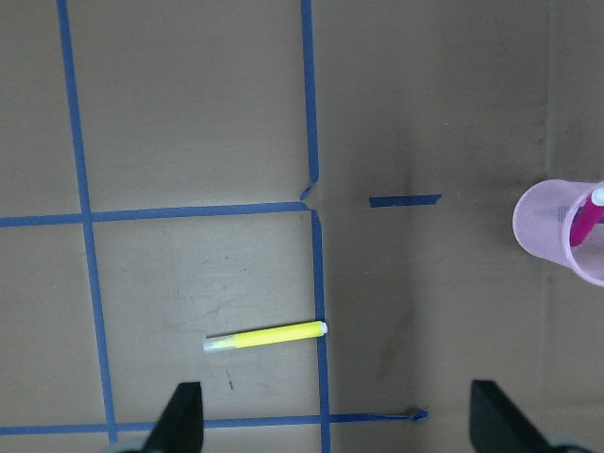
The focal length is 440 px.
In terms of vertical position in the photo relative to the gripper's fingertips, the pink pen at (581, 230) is further up.
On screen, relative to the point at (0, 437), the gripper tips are higher.
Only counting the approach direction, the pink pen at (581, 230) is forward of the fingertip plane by 23 cm.
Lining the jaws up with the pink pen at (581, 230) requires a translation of 23 cm to the right and 3 cm up.
